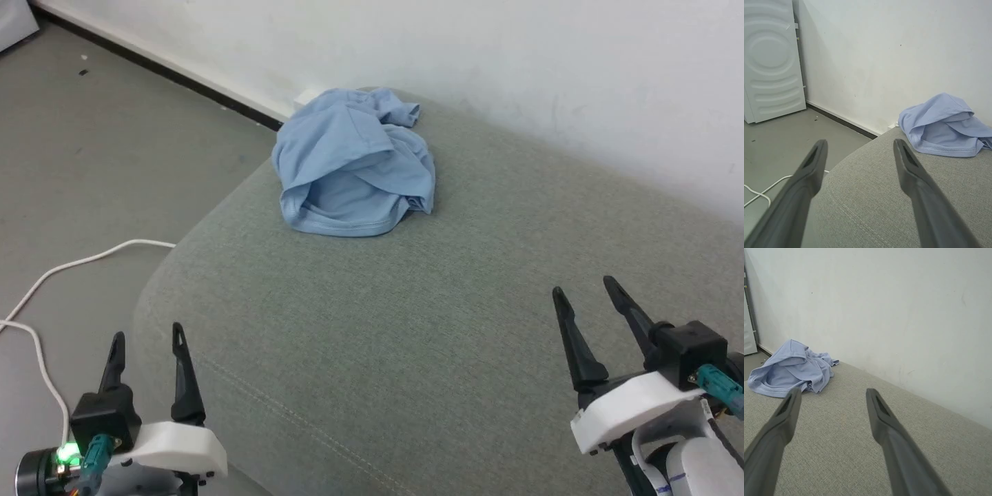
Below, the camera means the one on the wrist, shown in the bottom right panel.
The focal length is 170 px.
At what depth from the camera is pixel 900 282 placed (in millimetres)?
526

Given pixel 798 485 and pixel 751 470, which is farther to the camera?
pixel 798 485

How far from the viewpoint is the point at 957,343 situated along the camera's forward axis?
489 millimetres

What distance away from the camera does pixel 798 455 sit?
250mm

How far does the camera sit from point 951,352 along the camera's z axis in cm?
50.6

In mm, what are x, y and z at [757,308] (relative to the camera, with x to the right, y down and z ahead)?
(-960, -561, 1329)

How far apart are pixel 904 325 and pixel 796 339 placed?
746 mm

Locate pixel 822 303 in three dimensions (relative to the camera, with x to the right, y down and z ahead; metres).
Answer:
(-0.210, -0.321, 0.768)

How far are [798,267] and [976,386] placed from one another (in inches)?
35.17

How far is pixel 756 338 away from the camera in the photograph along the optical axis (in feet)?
4.910

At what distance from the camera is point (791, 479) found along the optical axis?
220 mm

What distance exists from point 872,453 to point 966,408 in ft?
1.205

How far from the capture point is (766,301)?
1.159 metres

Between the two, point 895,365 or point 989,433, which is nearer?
point 989,433

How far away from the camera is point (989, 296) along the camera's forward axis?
0.417 meters

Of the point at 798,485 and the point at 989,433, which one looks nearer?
the point at 798,485

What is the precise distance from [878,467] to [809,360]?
0.296 metres

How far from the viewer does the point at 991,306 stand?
421 mm

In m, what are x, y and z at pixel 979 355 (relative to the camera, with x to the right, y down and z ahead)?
(0.267, -0.041, 0.468)

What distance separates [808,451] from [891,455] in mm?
230

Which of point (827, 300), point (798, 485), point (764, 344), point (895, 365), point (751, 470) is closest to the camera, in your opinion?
point (751, 470)

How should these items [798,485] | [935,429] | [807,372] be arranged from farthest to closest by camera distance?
[807,372] → [935,429] → [798,485]

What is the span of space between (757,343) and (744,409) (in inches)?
59.88
